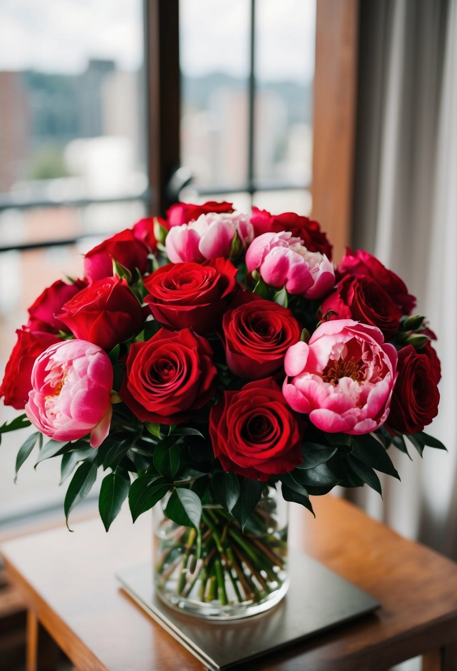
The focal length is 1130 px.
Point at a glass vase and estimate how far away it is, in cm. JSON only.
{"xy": [224, 560], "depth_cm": 112.4}
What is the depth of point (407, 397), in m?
0.979
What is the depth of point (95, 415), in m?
0.963
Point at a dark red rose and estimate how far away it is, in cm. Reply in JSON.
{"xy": [256, 431], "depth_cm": 95.9}
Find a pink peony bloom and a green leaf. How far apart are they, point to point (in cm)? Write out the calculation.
Pink peony bloom: pixel (342, 377), depth ≈ 94.6 cm
Green leaf: pixel (80, 485), depth ≈ 102.2 cm
Offset across the image ≈ 25.1 cm
Depth offset = 102.2 − 94.6 = 7.6 cm
Distance = √(offset across the image² + depth offset²) = √(25.1² + 7.6²) = 26.2 cm
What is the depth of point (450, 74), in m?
1.530
